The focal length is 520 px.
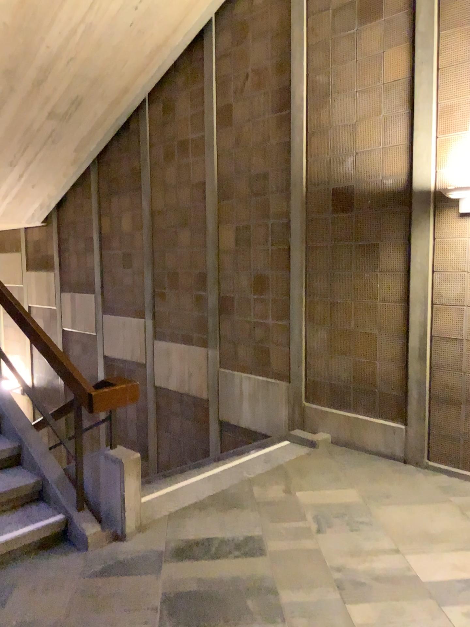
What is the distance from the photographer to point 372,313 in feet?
14.7

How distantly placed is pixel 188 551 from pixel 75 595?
2.16 ft

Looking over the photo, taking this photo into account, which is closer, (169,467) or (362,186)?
(362,186)

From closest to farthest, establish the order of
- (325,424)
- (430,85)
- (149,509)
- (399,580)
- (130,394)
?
(399,580)
(130,394)
(149,509)
(430,85)
(325,424)

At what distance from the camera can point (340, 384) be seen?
476 centimetres

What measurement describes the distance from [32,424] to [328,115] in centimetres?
351

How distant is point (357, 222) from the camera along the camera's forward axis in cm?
452

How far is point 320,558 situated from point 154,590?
935mm

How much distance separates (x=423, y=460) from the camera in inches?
165

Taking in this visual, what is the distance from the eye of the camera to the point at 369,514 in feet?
11.3

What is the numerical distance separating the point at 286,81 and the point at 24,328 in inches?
131

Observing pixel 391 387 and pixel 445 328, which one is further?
pixel 391 387

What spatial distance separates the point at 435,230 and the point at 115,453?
113 inches

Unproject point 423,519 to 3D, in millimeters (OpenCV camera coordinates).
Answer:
(1218, 1365, 3344)

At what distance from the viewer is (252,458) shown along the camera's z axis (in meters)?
4.43

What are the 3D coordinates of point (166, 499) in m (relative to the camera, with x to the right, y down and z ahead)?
(-0.46, 1.33, 3.58)

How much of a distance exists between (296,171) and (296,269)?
36.1 inches

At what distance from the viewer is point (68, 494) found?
3.28 meters

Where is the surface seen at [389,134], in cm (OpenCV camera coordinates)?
(126, -139, 422)

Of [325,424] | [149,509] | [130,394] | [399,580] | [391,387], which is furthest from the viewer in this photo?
[325,424]

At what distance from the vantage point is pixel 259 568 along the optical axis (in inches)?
112

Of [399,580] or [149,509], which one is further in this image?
[149,509]

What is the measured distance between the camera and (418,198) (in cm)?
410
